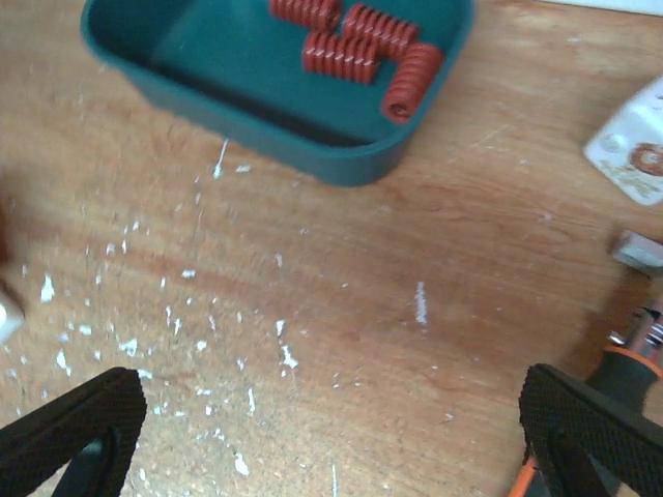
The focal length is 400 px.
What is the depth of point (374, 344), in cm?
24.8
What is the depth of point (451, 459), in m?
0.23
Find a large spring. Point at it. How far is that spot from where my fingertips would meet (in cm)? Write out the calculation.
Where the fingertips would meet: at (331, 385), depth ≈ 9.6 cm
Large spring: at (344, 57), depth ≈ 28.9 cm
Forward = object depth - fingertip depth = 28.9 - 9.6 = 19.3 cm
Right of the fingertips ≈ 1.1 cm
Down from the fingertips ≈ -16.9 cm
Distance = sqrt(forward^2 + right^2 + down^2) = sqrt(19.3^2 + 1.1^2 + (-16.9)^2) = 25.7 cm
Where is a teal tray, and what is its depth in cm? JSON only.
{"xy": [218, 62], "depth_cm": 32.5}
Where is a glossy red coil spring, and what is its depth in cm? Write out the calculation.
Position in the image: (392, 33)
Edge pixels: (343, 18), (410, 44)
Apparent size = sqrt((410 - 343)^2 + (44 - 18)^2) = 72 px
True size ≈ 5.4 cm
Depth = focal length * true size / apparent size = 400 * 5.4 / 72 = 30.0 cm
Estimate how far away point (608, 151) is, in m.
0.26
